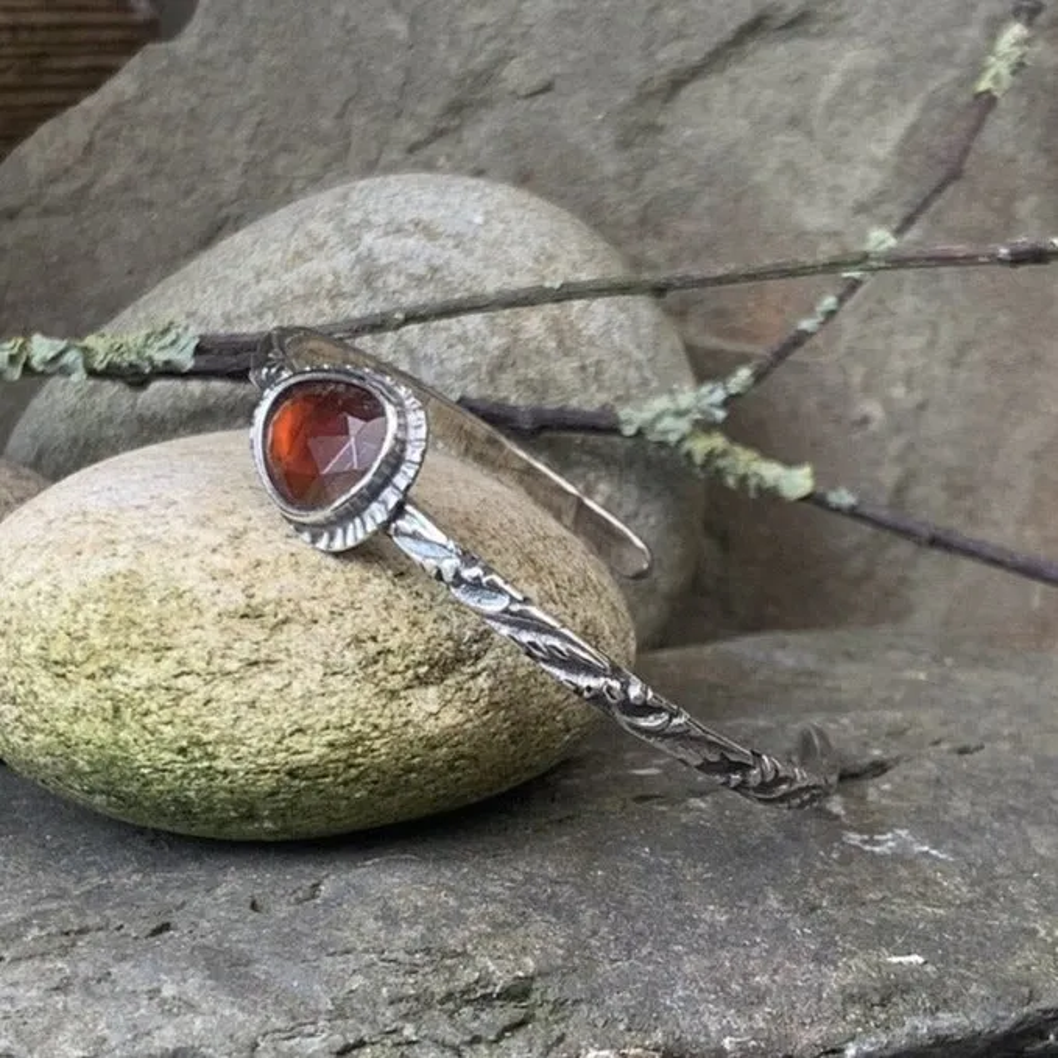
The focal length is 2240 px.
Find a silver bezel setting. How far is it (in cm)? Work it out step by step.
Position in the image: (374, 482)
Opposite edges: (345, 550), (354, 368)
Size in the image = sqrt((354 - 345)^2 + (550 - 368)^2) = 182 px
Actual size: about 1.5 cm
Distance from the camera = focal length * actual size / size in the image = 2240 * 1.5 / 182 = 18.5 cm
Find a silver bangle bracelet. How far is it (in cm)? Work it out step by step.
Position in the image: (377, 497)
Opposite edges: (260, 362), (803, 806)
Size in the image = sqrt((803 - 260)^2 + (806 - 362)^2) = 701 px
Actual size: about 5.8 cm
Distance from the camera = focal length * actual size / size in the image = 2240 * 5.8 / 701 = 18.5 cm
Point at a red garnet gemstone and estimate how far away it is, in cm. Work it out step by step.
Position in the image: (323, 441)
Opposite edges: (282, 496), (363, 388)
Size in the image = sqrt((363 - 282)^2 + (496 - 388)^2) = 135 px
Actual size: about 1.1 cm
Distance from the camera = focal length * actual size / size in the image = 2240 * 1.1 / 135 = 18.3 cm
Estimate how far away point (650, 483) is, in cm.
25.3
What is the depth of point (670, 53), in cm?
27.3
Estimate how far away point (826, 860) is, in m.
0.199
